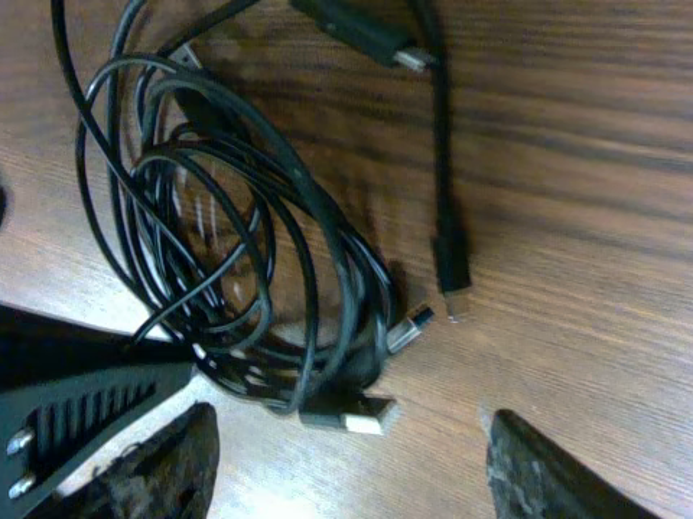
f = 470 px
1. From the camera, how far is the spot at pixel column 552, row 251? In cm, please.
Approximately 11.6cm.
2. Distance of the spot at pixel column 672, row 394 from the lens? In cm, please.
Approximately 11.2cm.
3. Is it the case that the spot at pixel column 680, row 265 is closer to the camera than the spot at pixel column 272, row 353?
Yes.
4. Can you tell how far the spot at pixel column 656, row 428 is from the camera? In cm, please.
Approximately 11.6cm.
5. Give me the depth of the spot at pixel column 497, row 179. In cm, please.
Approximately 11.8cm.
